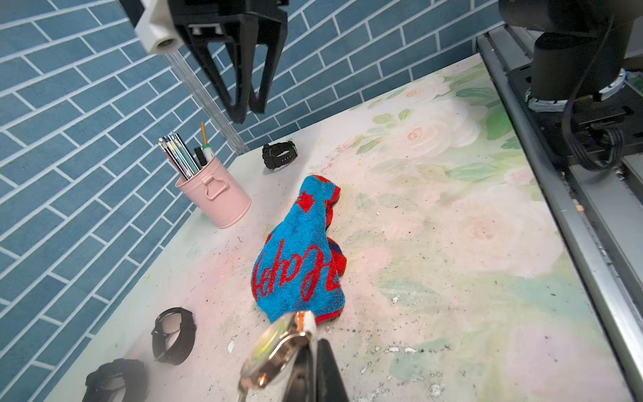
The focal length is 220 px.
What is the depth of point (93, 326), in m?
0.47
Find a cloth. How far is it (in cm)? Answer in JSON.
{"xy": [300, 265], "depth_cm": 20.7}
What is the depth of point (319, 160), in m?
0.45
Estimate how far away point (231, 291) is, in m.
0.32
